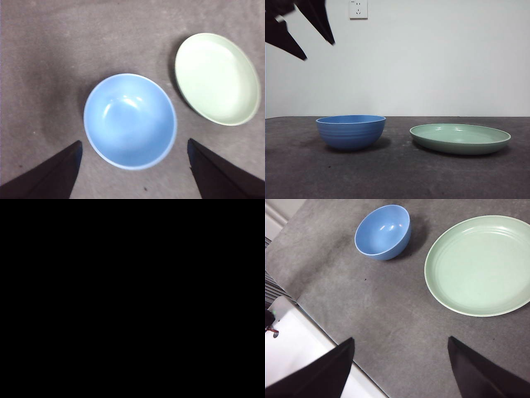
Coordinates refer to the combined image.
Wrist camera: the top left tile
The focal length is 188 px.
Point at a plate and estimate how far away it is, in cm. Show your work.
Pixel: (217, 79)
Endpoints: (181, 43), (253, 115)
Size in pixels = √((253 − 181)² + (115 − 43)²) = 102 px
Real size ≈ 20.4 cm
Distance = focal length × real size / size in pixels = 188 × 20.4 / 102 = 37.6 cm
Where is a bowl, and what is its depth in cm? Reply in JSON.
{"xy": [129, 121], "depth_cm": 31.5}
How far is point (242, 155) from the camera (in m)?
0.373
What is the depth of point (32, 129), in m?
0.274
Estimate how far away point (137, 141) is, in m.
0.306
